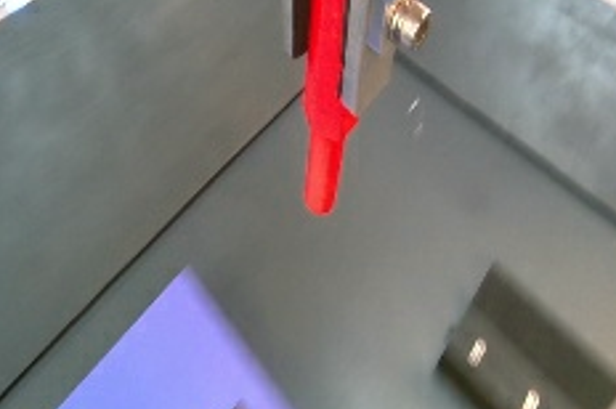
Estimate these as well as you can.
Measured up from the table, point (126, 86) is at 9.3 centimeters.
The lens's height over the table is 39.1 centimeters.
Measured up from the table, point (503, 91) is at 3.0 centimeters.
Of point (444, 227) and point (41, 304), point (444, 227) is lower.
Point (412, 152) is 0.0 centimeters above the table.
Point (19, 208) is 7.6 centimeters above the table.
